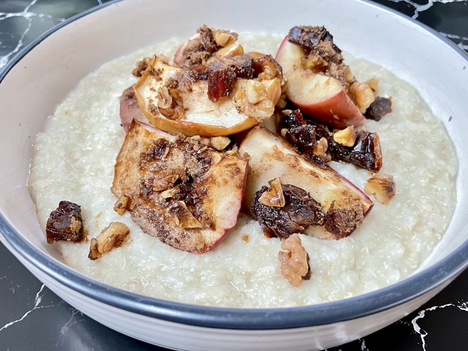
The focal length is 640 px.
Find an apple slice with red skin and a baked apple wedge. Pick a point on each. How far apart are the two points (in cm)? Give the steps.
Apple slice with red skin: at (196, 105), depth ≈ 24.8 cm
Baked apple wedge: at (207, 97), depth ≈ 24.8 cm
Gap in the image plane ≈ 0.5 cm
Depth gap = 24.8 - 24.8 = 0.0 cm
Straight-line distance = sqrt(gap in the image plane^2 + depth gap^2) = sqrt(0.5^2 + 0.0^2) = 0.5 cm
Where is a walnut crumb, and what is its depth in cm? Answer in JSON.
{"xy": [294, 260], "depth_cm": 21.3}
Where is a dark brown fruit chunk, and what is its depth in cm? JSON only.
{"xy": [288, 213], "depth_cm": 22.3}
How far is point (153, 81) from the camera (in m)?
0.258
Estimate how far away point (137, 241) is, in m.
0.227
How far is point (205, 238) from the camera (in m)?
0.222
